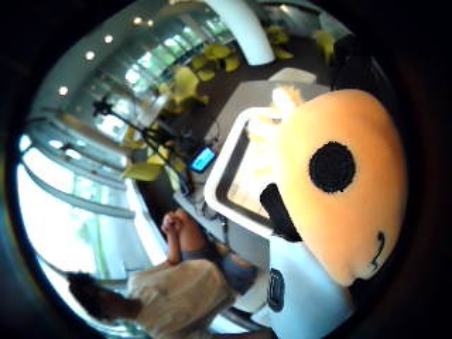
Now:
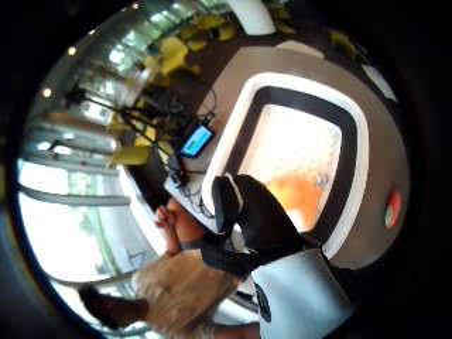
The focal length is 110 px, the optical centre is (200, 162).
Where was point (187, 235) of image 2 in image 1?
[189, 245]
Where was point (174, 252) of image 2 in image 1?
[174, 261]
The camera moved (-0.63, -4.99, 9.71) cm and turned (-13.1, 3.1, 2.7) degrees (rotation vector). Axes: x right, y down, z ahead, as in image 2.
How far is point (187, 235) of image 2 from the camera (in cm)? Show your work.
Same point in image 1: (189, 245)
Lens distortion: too large to triangulate
Depth by eye ≈ 47.8 cm
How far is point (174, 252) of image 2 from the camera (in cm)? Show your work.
Same point in image 1: (174, 261)
Lens distortion: too large to triangulate
Depth by eye ≈ 47.2 cm
